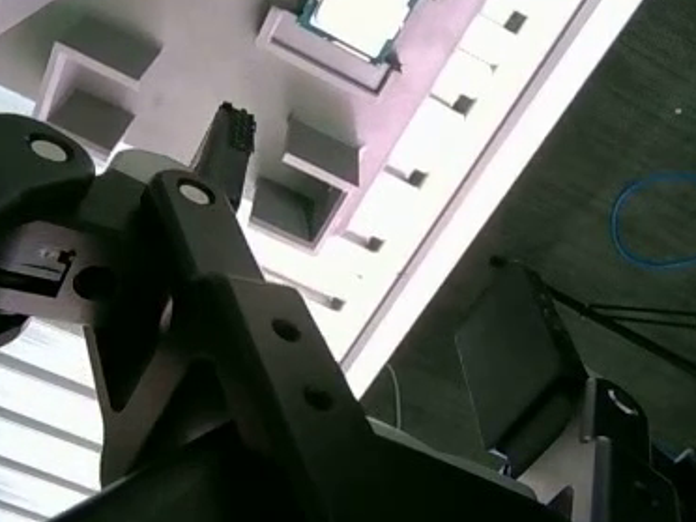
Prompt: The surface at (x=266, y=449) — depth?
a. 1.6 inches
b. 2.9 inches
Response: b

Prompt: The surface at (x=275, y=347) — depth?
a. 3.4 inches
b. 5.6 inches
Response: a

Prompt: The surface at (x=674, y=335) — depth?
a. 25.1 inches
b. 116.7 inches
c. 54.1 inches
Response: c

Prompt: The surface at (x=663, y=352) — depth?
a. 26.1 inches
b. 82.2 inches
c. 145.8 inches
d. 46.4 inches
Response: d

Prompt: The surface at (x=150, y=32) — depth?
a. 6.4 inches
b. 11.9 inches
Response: b

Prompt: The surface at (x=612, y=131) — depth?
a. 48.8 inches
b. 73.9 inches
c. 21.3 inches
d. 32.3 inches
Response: a

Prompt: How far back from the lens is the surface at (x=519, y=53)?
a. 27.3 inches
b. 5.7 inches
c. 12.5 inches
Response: c

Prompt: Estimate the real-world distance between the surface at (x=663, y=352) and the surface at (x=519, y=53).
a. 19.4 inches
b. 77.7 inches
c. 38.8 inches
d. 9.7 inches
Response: c

